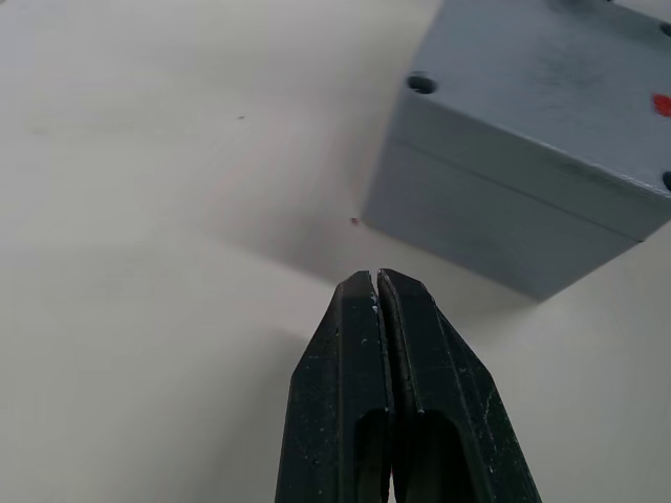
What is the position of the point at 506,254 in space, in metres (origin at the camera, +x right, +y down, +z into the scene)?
(0.052, 0.001, 0.127)

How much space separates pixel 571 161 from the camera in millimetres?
94

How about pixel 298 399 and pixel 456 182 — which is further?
pixel 456 182

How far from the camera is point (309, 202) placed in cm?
14.3

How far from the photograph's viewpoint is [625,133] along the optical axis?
10.0 cm

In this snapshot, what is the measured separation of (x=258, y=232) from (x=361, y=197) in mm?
39

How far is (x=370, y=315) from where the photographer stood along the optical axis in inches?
2.88

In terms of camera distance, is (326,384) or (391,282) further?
(391,282)

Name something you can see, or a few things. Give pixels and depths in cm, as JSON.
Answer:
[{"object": "lid", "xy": [545, 95], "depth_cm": 10.3}]

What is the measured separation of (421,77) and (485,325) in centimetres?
7.7

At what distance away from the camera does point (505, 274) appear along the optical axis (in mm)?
134

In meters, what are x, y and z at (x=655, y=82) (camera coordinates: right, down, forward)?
(0.089, -0.047, 0.114)

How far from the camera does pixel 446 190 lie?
114 mm

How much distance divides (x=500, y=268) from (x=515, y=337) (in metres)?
0.022

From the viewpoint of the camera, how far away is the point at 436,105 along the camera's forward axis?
0.312ft

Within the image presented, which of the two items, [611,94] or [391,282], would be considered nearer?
[391,282]

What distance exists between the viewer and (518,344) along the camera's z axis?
0.129 meters
